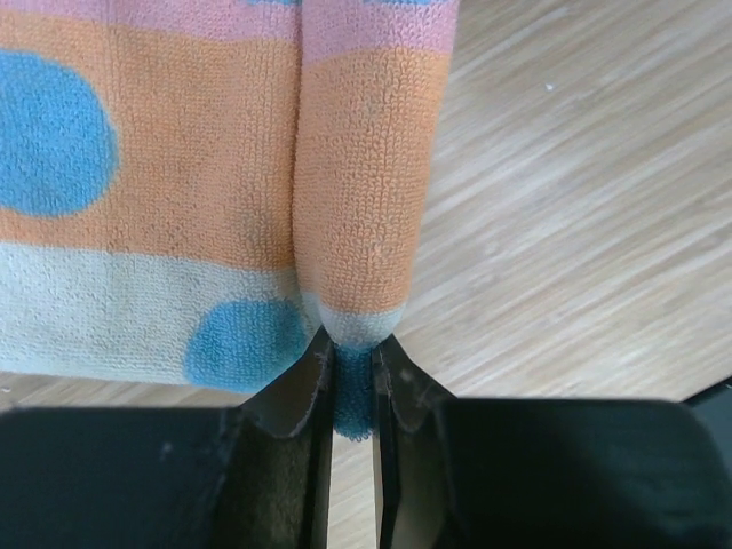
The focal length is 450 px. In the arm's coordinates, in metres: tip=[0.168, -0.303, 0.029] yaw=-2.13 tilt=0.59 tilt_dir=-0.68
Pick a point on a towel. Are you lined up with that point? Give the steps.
Towel: at (214, 160)
Going straight down, the gripper lands at: (357, 332)
Offset right in the image ≈ -0.043 m
Offset up in the image ≈ 0.055 m
Image right, in the arm's axes = (cos(yaw), sin(yaw)) = (cos(-2.13), sin(-2.13)) = (-0.531, -0.848)
Image up, in the arm's axes = (-sin(yaw), cos(yaw)) = (0.848, -0.531)
Move = offset right × image right + offset up × image up = -0.043 × (-0.531, -0.848) + 0.055 × (0.848, -0.531) = (0.069, 0.007) m
New position = tip + move = (0.168, -0.303) + (0.069, 0.007) = (0.237, -0.296) m
Distance to move = √(0.069² + 0.007²) = 0.069 m
Lined up (within 0.02 m)? 0.069 ≥ 0.02, so no
